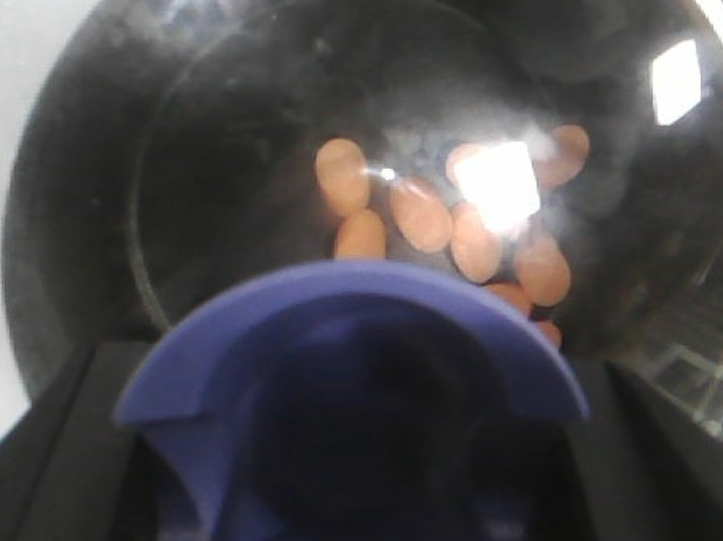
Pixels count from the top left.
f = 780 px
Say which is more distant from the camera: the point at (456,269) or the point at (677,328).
The point at (456,269)

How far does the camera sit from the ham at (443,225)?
Roughly 255 millimetres

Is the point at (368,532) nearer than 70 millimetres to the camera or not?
No

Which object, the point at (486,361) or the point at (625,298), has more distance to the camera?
The point at (625,298)

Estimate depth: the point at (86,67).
Roughly 226 millimetres

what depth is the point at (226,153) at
Roughly 239 millimetres

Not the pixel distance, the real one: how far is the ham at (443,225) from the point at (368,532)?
Roughly 162 millimetres

